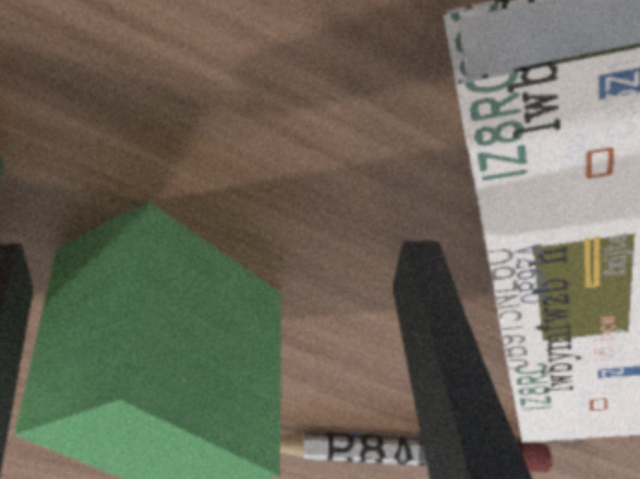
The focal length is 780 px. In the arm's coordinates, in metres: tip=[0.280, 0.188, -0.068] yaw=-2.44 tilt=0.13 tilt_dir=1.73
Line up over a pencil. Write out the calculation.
Pencil: pixel (384, 448)
Spot straight below the gripper: (221, 148)
Gap right in the picture ≈ 0.055 m
Gap up in the picture ≈ -0.141 m
Picture right, in the arm's axes = (cos(yaw), sin(yaw)) = (cos(-2.44), sin(-2.44)) = (-0.764, -0.645)
Picture up, in the arm's axes = (-sin(yaw), cos(yaw)) = (0.645, -0.764)
Move = gap right × picture right + gap up × picture up = 0.055 × (-0.764, -0.645) + (-0.141) × (0.645, -0.764) = (-0.133, 0.072) m
Target = tip + move = (0.280, 0.188) + (-0.133, 0.072) = (0.147, 0.260) m
Distance to move = √((-0.133)² + 0.072²) = 0.151 m
Already lined up (within 0.02 m)? 0.151 ≥ 0.02, so no
